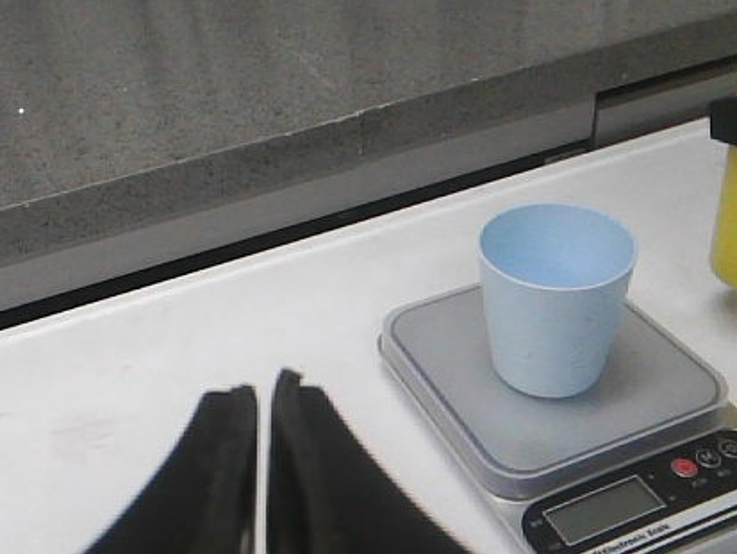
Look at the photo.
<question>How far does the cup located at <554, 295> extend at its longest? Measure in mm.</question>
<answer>about 101 mm</answer>
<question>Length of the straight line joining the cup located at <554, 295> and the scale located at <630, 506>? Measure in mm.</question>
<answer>about 109 mm</answer>
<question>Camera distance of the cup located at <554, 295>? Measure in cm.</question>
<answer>about 41.1 cm</answer>
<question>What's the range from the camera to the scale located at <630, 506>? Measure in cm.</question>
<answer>about 42.2 cm</answer>
